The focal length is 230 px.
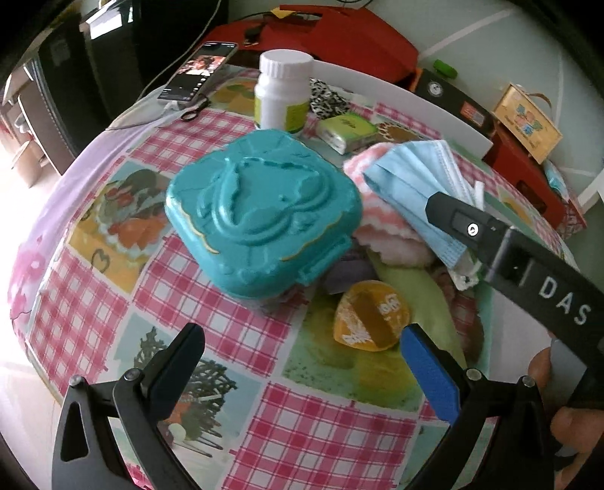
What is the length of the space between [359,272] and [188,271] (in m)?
0.127

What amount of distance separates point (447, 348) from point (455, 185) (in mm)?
116

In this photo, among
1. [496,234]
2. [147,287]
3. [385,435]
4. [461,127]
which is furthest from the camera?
[461,127]

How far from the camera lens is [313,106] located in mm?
251

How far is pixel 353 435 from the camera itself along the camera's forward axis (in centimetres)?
12.5

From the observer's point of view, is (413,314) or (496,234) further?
(413,314)

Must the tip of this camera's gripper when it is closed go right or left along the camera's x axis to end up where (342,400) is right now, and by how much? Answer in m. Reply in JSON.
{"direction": "right", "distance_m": 0.029}

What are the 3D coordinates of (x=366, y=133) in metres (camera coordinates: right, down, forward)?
(0.076, -0.144, 0.231)

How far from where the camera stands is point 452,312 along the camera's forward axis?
0.172m

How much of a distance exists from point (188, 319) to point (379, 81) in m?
0.460

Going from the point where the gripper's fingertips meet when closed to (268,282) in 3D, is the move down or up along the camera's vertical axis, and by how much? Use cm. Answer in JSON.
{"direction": "up", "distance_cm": 2.6}

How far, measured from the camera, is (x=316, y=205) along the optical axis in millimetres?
94

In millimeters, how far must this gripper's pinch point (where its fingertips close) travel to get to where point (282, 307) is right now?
34

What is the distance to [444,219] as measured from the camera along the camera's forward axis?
0.101 metres

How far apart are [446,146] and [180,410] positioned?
27.3 cm

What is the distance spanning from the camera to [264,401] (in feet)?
0.431

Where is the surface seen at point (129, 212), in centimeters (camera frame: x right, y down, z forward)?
(-16.2, -4.5, 17.1)

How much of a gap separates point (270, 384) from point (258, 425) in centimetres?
3.2

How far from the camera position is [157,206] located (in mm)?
180

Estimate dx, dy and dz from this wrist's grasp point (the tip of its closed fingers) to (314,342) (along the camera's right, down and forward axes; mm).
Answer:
(10, 23, 23)

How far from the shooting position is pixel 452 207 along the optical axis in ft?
0.314

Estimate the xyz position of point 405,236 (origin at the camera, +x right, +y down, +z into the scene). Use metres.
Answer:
(0.071, -0.015, 0.145)

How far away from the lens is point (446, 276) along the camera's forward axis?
0.158 meters

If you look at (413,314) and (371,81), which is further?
(371,81)

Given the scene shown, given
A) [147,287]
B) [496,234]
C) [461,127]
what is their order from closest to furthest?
[496,234], [147,287], [461,127]

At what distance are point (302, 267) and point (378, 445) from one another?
0.148 metres
